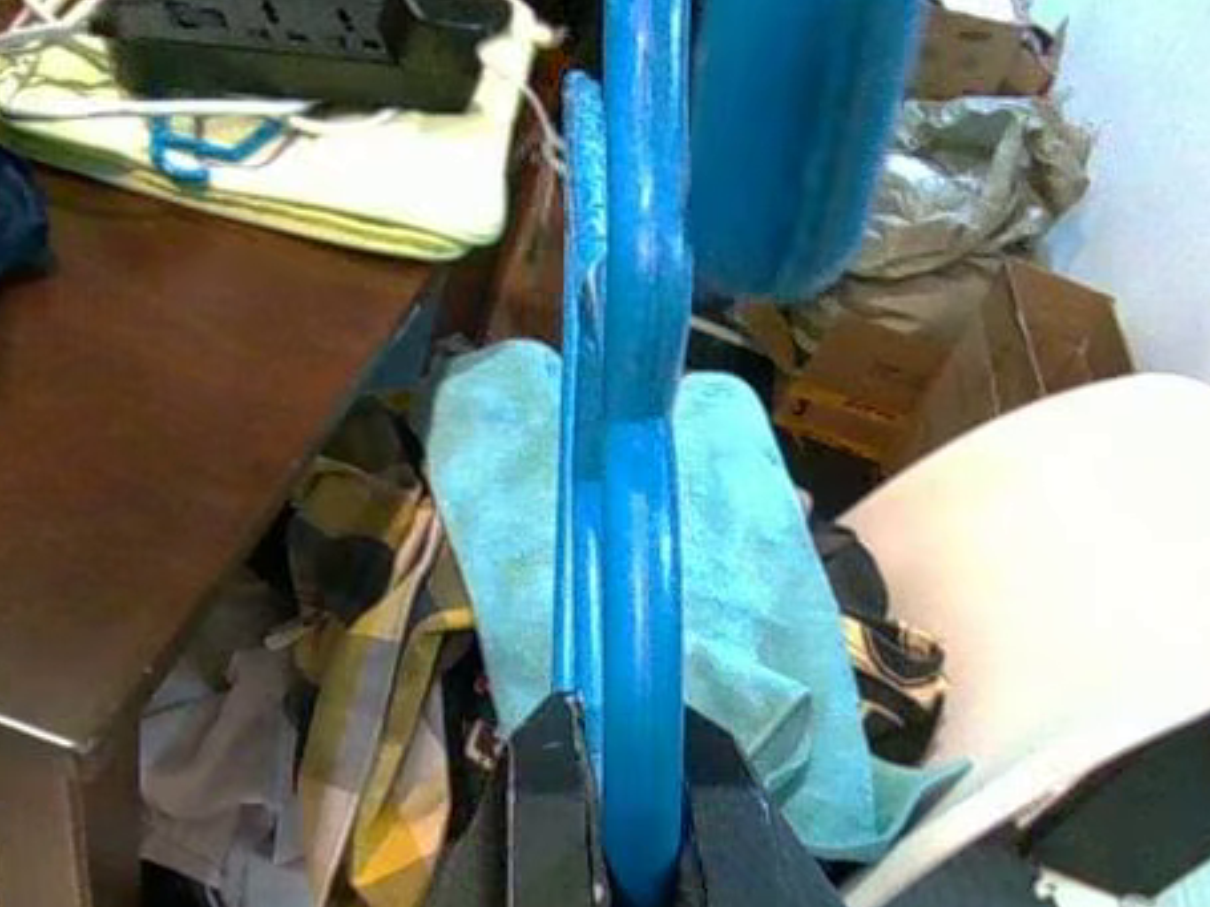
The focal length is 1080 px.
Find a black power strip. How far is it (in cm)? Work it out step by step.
Pixel: (365, 30)
Edge pixels: (99, 18), (493, 34)
Span in the image = √((493 - 99)² + (34 - 18)²) = 394 px
Physical span ≈ 19.0 cm
Distance = focal length × physical span / span in the image = 1080 × 19.0 / 394 = 52.1 cm
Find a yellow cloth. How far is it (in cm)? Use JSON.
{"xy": [410, 184], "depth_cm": 53.7}
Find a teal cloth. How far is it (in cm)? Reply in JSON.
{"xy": [767, 650], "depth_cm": 52.4}
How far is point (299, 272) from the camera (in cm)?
50.2
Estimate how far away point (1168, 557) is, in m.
0.468
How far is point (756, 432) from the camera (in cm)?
59.2
